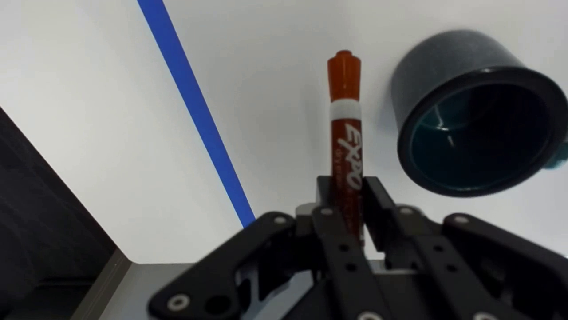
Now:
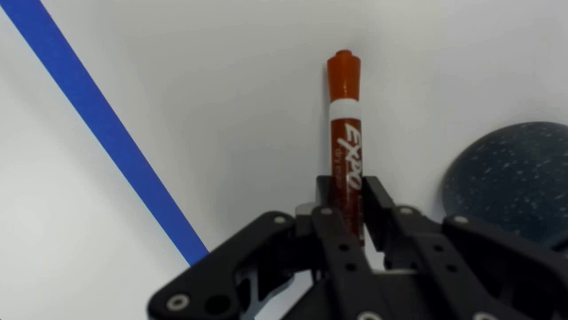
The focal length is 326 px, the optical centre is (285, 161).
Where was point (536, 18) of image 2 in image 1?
out of view
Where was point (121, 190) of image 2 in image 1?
[147, 47]
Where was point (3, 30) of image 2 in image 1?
out of view
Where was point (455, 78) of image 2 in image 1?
out of view
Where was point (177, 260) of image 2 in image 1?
[183, 116]
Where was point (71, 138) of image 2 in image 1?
out of view
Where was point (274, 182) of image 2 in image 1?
[264, 56]
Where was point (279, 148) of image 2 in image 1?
[270, 26]
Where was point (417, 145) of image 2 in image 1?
[373, 38]
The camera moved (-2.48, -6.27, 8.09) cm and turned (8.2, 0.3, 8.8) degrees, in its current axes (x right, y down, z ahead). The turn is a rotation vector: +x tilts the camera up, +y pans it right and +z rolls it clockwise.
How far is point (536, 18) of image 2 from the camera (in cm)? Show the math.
Match in image 1: out of view, so can't triangulate
Depth by eye ≈ 16.6 cm
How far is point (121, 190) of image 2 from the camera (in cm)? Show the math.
Match in image 1: (147, 47)
Lens distortion: small
Without the rotation = (147, 47) rotated by (-8.2, -0.3, -8.8) degrees = (138, 118)
Disparity in y = 118 − 190 = -72 px
Pixels from centre = 118 − 161 = -43 px
Depth = (focal length × move down − pixels from centre × move ahead) / disparity = (326 × (-6.27) − (-43) × 8.09) / (-72) = (-2044.02 − (-347.87)) / (-72) = -1696.15 / (-72) = 23.6 cm
